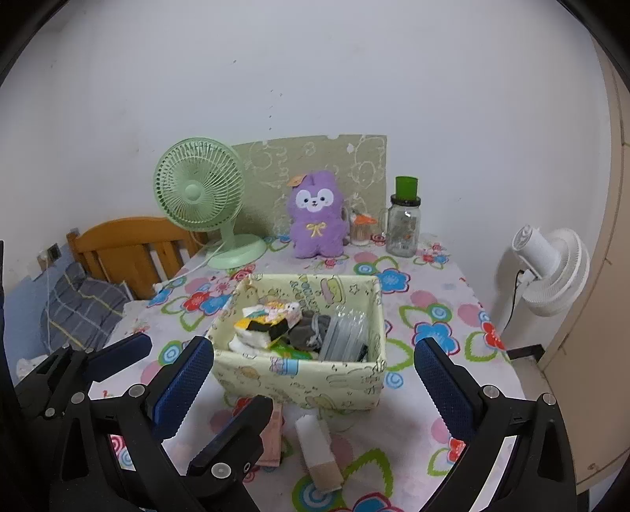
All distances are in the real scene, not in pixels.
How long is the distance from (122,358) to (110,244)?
1.013 metres

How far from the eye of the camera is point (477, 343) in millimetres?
311

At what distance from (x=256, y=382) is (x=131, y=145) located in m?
0.872

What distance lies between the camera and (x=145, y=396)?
62 millimetres

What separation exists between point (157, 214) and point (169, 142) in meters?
0.258

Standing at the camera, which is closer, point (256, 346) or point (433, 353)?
point (433, 353)

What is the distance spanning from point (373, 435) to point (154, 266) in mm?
959

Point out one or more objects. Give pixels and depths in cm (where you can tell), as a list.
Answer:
- white roll [317,453]: 20.2 cm
- tissue pack [264,327]: 26.0 cm
- purple plush toy [315,217]: 55.5 cm
- pale yellow fabric storage box [299,378]: 22.1 cm
- white floor fan [551,272]

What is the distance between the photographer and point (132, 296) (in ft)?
2.804

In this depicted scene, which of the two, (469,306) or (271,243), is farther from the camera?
(271,243)

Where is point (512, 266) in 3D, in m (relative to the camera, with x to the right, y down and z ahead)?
(0.725, -0.013, 0.660)

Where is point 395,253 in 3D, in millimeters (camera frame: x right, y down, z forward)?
(198, -38, 562)

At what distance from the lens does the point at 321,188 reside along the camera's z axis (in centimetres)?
57.4

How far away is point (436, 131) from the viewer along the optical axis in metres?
0.505

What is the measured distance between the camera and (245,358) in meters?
0.219

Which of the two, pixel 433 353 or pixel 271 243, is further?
pixel 271 243

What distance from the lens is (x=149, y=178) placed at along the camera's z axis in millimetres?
646

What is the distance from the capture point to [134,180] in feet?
2.142
